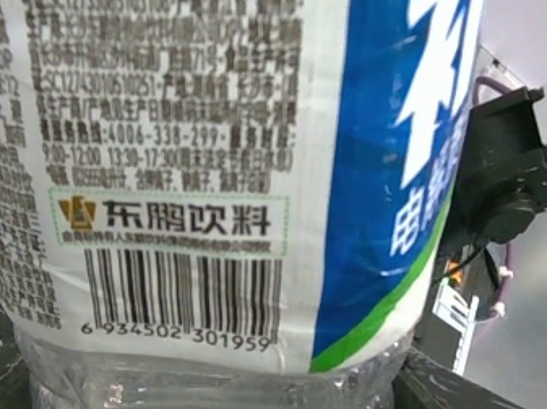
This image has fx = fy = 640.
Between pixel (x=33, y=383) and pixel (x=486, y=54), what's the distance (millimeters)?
766 mm
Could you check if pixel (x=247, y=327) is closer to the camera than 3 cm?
no
